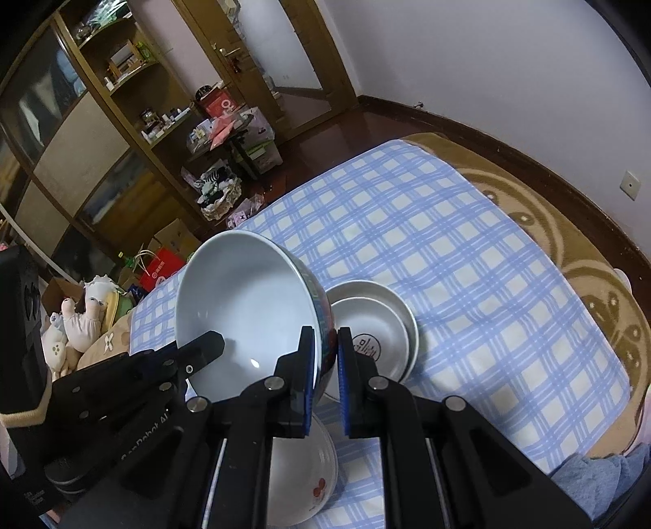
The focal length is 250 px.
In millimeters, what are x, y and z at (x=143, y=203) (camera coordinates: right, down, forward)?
(-1136, -414, 1226)

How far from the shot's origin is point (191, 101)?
3.655 feet

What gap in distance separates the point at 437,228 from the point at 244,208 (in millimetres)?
1138

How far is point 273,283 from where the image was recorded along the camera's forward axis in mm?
163

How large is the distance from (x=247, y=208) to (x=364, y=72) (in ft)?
4.788

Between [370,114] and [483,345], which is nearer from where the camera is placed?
[483,345]

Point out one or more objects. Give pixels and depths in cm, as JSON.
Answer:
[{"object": "checked cloth", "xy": [468, 261], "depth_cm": 30.8}, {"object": "white bowl", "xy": [303, 484], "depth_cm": 21.9}]

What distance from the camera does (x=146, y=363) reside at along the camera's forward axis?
12.1 centimetres

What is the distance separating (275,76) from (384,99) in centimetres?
271.6

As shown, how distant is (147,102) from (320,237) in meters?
1.515

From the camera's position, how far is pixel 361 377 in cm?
8.6

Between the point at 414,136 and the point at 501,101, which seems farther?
the point at 501,101

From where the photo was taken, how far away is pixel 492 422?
0.621ft

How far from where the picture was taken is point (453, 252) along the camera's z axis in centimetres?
32.3

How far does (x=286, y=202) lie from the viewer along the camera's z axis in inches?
21.21

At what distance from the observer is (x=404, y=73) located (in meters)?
1.187

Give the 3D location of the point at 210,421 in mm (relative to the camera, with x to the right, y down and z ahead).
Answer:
(-36, 47, 62)
